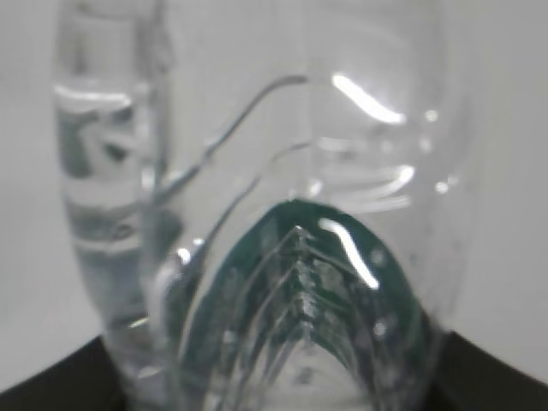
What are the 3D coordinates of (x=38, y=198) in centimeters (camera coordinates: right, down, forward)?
(-13.3, 0.5, 23.7)

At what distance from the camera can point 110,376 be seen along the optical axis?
67mm

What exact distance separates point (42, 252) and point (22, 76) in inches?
3.84

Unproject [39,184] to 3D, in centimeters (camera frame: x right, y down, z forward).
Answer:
(-13.2, -0.3, 23.6)

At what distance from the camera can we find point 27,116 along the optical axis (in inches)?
8.80

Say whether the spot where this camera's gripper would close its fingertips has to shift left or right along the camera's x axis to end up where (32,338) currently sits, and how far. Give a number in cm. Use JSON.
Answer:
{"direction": "left", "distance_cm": 13.9}

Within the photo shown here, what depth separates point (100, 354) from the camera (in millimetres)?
74

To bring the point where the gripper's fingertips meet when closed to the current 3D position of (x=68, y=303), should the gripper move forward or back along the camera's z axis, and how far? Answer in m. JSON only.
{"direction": "forward", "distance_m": 0.149}

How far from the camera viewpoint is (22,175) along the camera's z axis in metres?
0.225

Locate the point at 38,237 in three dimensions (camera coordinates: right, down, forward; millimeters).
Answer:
(-134, 27, 239)

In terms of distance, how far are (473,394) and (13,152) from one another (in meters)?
0.231

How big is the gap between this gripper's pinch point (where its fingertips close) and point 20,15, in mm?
193

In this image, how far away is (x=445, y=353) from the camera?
7.5 centimetres

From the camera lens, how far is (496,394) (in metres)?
0.061

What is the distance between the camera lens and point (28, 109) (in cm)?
22.4

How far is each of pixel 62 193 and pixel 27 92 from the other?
6.4cm

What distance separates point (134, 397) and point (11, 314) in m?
0.203

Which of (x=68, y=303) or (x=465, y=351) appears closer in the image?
(x=465, y=351)

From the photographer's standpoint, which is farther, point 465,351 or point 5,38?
point 5,38

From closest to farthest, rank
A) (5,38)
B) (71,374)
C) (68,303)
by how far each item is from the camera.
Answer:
(71,374) < (5,38) < (68,303)

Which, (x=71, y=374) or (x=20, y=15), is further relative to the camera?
(x=20, y=15)

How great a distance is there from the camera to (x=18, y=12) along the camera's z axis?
210mm

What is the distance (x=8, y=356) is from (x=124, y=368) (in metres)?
0.207

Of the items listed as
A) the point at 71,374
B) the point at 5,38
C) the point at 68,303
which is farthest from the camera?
the point at 68,303

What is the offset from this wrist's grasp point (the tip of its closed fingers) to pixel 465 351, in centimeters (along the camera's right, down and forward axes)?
(3.5, 0.3, -4.6)

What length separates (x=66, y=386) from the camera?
0.064 metres

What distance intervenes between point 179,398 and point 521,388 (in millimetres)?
72
